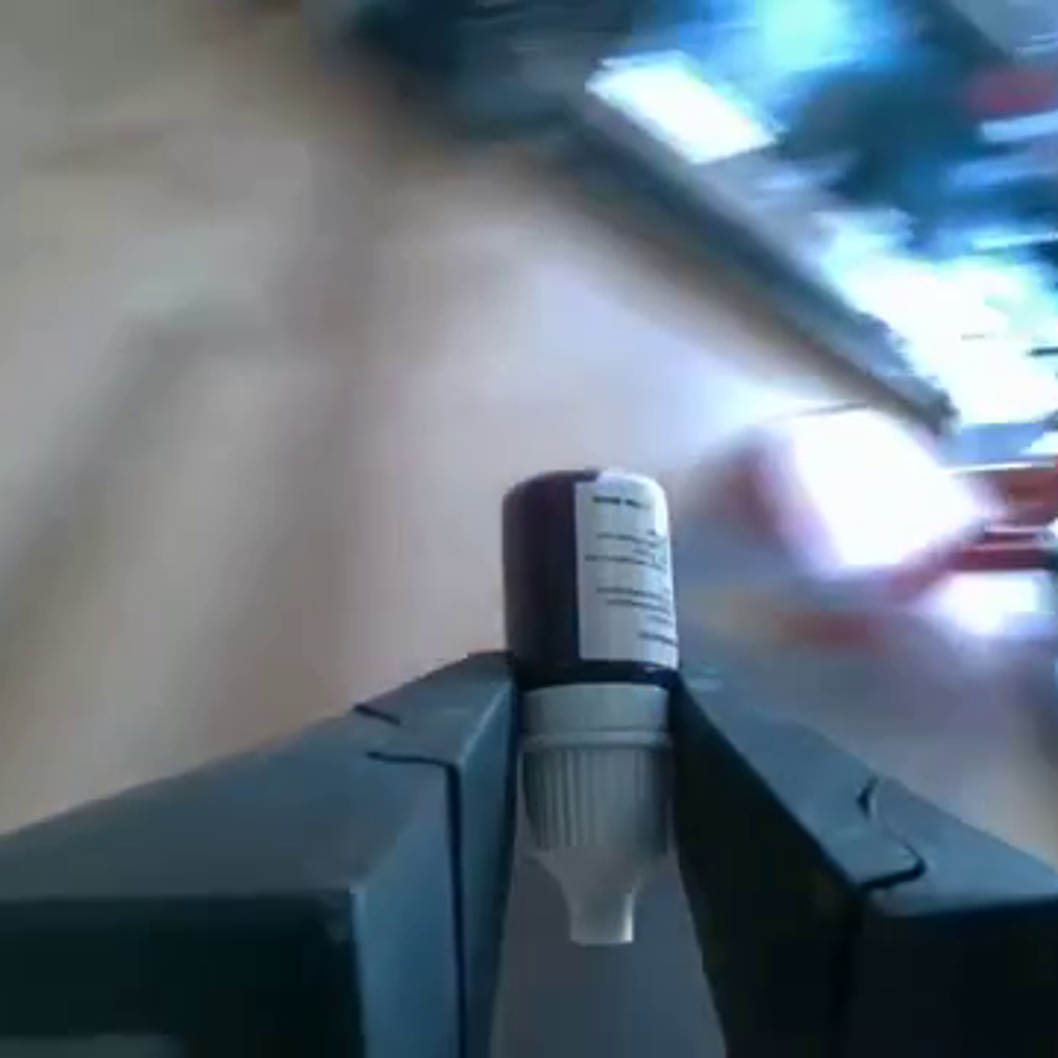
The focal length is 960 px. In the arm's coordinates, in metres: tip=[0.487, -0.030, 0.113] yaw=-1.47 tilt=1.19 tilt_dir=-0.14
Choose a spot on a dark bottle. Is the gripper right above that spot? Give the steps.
Dark bottle: pixel (592, 601)
Going straight down, the gripper lands at: (599, 689)
Offset right in the image ≈ -0.009 m
Offset up in the image ≈ 0.001 m
Image right, in the arm's axes = (cos(yaw), sin(yaw)) = (cos(-1.47), sin(-1.47)) = (0.101, -0.995)
Image up, in the arm's axes = (-sin(yaw), cos(yaw)) = (0.995, 0.101)
Move = offset right × image right + offset up × image up = -0.009 × (0.101, -0.995) + 0.001 × (0.995, 0.101) = (0.000, 0.009) m
New position = tip + move = (0.487, -0.030) + (0.000, 0.009) = (0.487, -0.021) m
Distance to move = √(0.000² + 0.009²) = 0.009 m
Lined up (within 0.02 m)? 0.009 < 0.02, so yes
